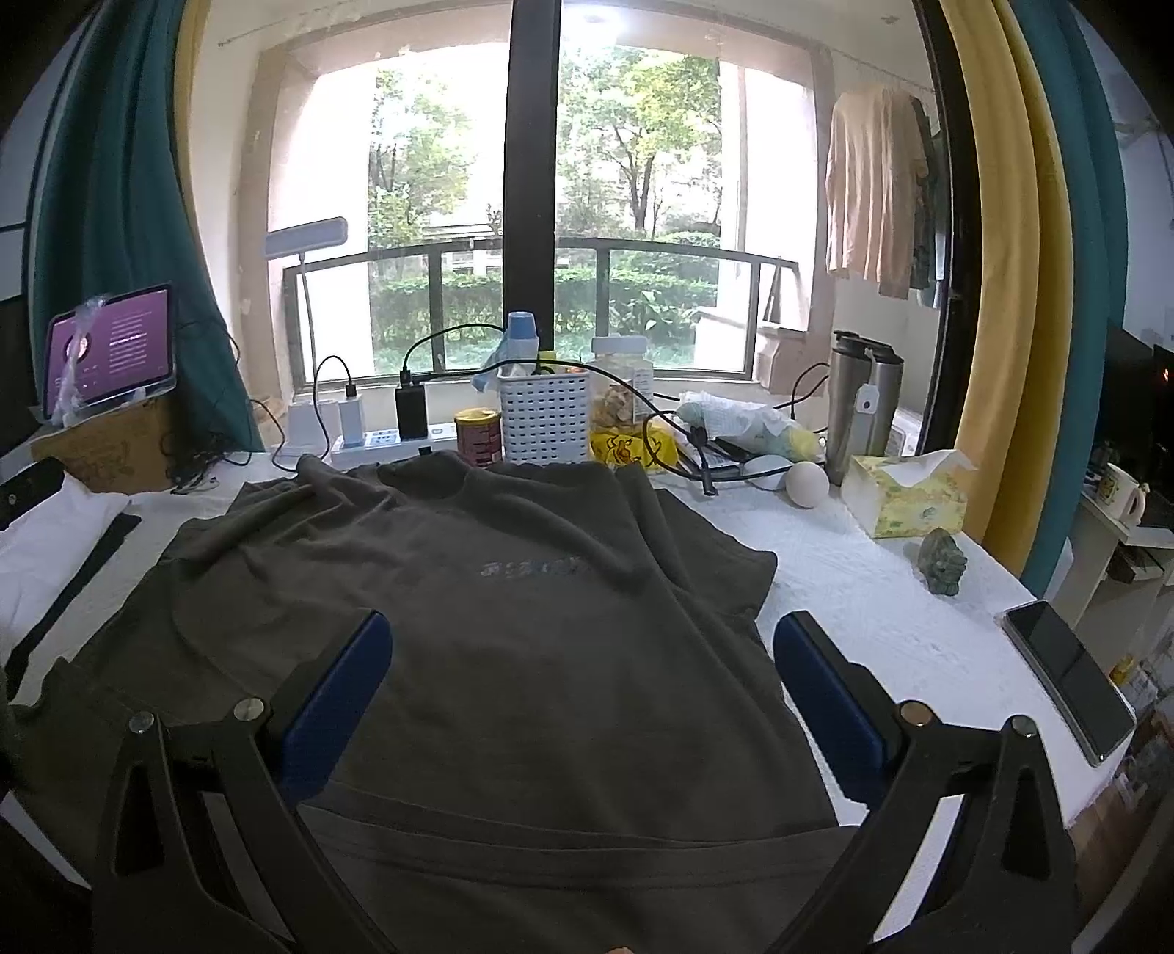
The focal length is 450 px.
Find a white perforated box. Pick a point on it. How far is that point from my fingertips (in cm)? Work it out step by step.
Where the fingertips would meet: pixel (587, 610), depth: about 12.9 cm
White perforated box: pixel (544, 409), depth: about 46.6 cm
Forward = object depth - fingertip depth = 46.6 - 12.9 = 33.7 cm
Right of the fingertips: about -4.2 cm
Down from the fingertips: about -11.6 cm
Total distance = sqrt(forward^2 + right^2 + down^2) = sqrt(33.7^2 + (-4.2)^2 + (-11.6)^2) = 35.9 cm
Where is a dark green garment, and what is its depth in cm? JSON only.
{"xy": [577, 759], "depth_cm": 18.9}
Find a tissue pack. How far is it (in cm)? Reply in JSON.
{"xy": [894, 494], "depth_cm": 33.6}
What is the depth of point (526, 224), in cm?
50.5
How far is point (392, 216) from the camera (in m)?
1.65
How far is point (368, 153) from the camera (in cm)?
148.8
